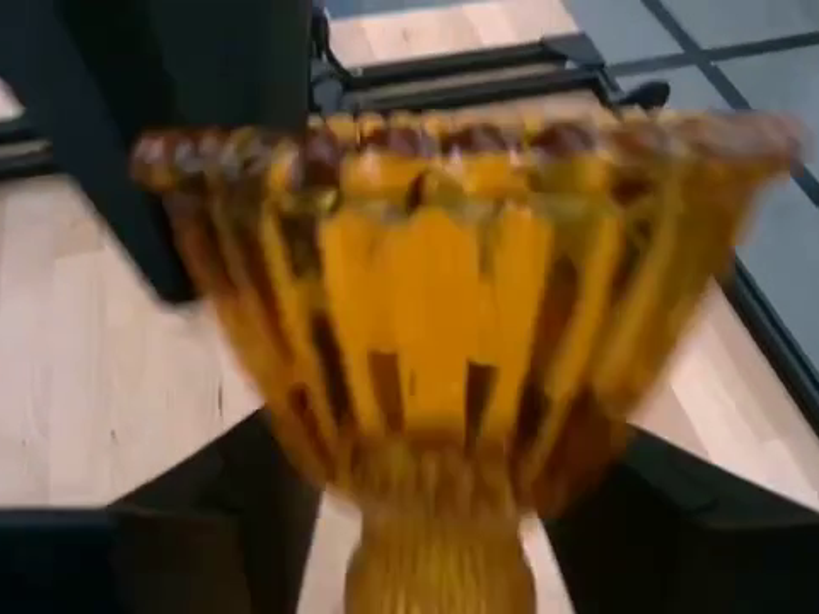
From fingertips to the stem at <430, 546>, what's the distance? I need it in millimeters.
37 mm.

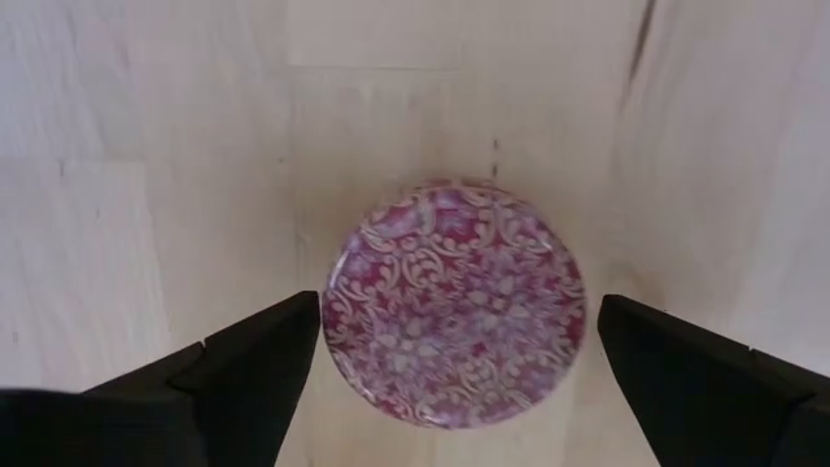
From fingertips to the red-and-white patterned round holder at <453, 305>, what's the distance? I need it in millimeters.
15 mm.

